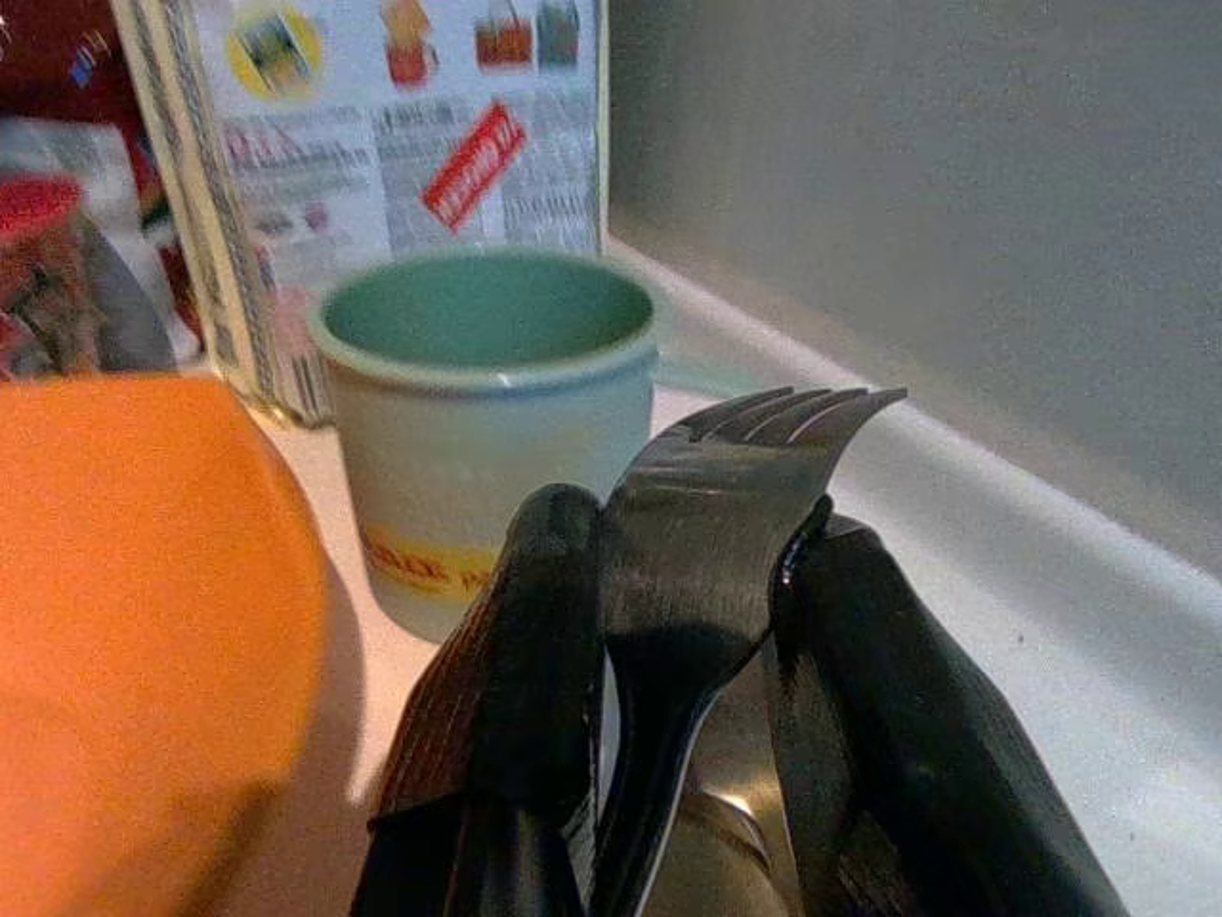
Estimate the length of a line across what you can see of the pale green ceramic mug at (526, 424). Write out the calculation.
Actual size ≈ 7.1 cm
Opposite edges: (345, 467), (652, 396)
Size in the image = √((652 - 345)² + (467 - 396)²) = 315 px
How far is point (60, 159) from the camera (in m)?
0.259
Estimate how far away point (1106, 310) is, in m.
0.183
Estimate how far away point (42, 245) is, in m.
0.216
